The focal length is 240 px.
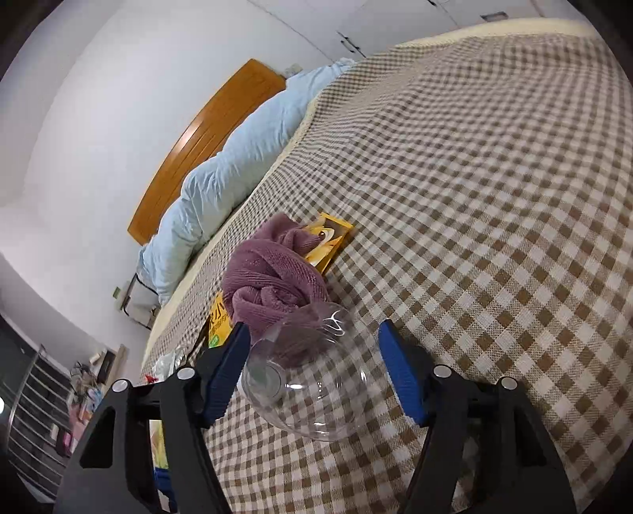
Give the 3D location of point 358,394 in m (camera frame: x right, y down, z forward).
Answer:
(0.022, 0.067, 0.111)

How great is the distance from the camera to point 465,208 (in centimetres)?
12.3

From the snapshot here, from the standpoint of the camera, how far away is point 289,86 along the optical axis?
66.7cm

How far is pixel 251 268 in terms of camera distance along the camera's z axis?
160mm

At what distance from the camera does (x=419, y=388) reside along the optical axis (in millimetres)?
67

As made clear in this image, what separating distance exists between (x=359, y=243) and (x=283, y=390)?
120 mm

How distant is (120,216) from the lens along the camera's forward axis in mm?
1608

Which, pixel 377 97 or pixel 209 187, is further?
pixel 209 187

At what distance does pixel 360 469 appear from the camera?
82 mm

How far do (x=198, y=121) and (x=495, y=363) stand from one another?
2.006m

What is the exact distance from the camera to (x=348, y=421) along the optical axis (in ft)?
0.342

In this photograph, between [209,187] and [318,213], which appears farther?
[209,187]

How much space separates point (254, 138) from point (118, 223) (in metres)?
1.817

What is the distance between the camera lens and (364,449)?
89 millimetres

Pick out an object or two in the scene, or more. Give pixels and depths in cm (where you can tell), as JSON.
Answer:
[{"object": "purple cloth", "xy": [269, 273], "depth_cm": 15.6}, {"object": "clear plastic bottle", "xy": [309, 380]}]

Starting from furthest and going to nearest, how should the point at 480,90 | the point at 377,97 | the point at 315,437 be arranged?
the point at 377,97
the point at 480,90
the point at 315,437

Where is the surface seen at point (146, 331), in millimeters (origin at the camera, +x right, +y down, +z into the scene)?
(-1453, 586, 1693)
